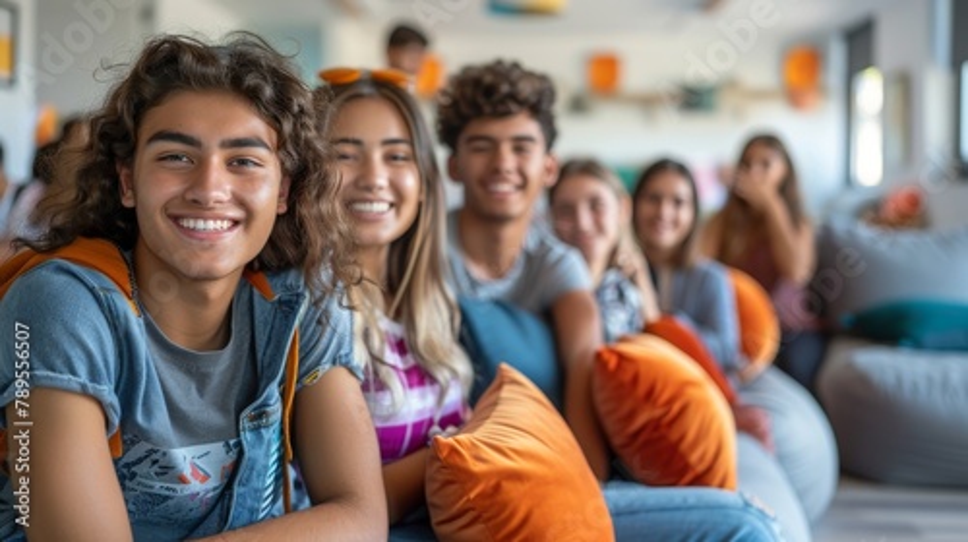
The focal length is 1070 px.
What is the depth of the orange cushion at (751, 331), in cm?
342.4
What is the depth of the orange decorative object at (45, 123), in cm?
693.4
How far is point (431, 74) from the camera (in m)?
8.02
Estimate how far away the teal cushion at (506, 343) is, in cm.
201.6
